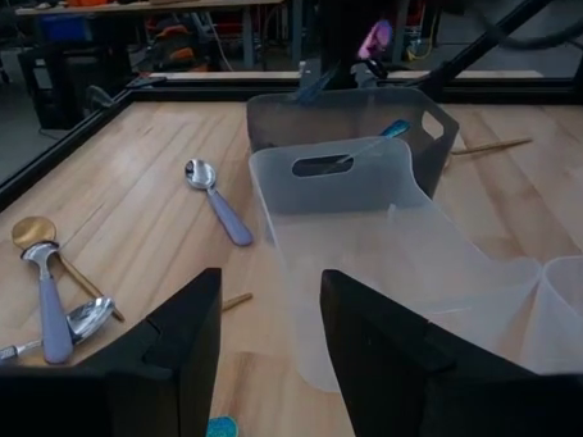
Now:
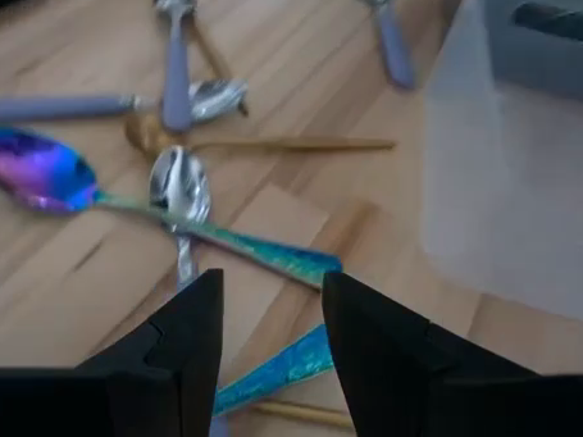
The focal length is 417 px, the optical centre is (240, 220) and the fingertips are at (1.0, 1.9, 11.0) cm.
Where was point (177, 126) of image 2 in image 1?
[58, 359]
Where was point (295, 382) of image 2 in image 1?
out of view
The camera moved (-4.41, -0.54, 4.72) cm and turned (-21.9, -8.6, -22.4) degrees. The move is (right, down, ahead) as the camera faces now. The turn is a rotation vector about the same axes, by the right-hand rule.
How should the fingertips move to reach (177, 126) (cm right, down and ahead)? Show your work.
Match in image 1: (58, 359)
Lens distortion: small
With the camera's turn undone = (58, 359) rotated by (21.9, 8.6, 22.4) degrees = (125, 134)
Shift in x = 125 - 177 = -52 px
Pixels from centre = 125 - 240 = -115 px
Depth = (focal length * move right - pixels from centre * move ahead) / shift = (417 * (-4.41) - (-115) * 4.72) / (-52) = (-1838.97 - (-542.8)) / (-52) = -1296.17 / (-52) = 24.9 cm
Right of the camera = (x - centre x) * depth / focal length = (177 - 240) * 24.9 / 417 = -3.8 cm
Down from the camera = (y - centre y) * depth / focal length = (126 - 220) * 24.9 / 417 = -5.6 cm
Offset = (right, down, depth) - fingertips = (-3.8, -5.6, 24.9) - (1.0, 1.9, 11.0) = (-4.8, -7.5, 13.9) cm
Between the fingers? no
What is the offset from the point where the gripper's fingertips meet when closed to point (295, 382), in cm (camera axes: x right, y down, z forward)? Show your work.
Match in image 1: out of view, so can't triangulate
Depth ~ 18.9 cm
Right of the camera = (x - centre x) * depth / focal length = (295 - 240) * 18.9 / 417 = 2.5 cm
Down from the camera = (y - centre y) * depth / focal length = (382 - 220) * 18.9 / 417 = 7.3 cm
Offset = (right, down, depth) - fingertips = (2.5, 7.3, 18.9) - (1.0, 1.9, 11.0) = (1.5, 5.4, 7.9) cm
Between the fingers? no
